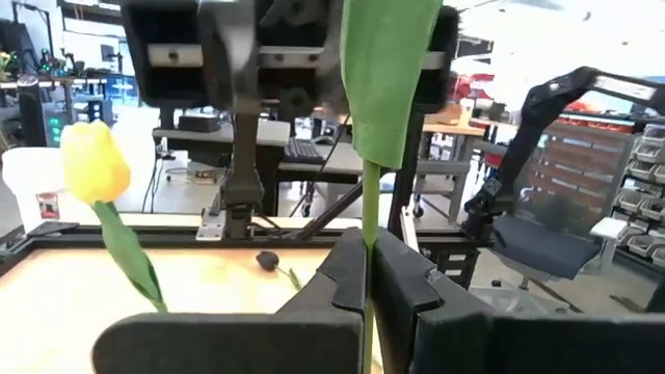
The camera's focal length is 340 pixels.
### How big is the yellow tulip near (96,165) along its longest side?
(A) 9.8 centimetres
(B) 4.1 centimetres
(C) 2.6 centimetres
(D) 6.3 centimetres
(B)

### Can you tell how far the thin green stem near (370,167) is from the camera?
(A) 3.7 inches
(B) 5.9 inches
(A)

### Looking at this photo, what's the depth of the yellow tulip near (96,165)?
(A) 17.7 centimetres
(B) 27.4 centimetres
(A)

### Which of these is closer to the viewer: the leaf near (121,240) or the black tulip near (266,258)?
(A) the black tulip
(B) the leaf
(B)

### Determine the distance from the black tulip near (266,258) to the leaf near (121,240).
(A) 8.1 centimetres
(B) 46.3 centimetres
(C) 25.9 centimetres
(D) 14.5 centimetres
(B)

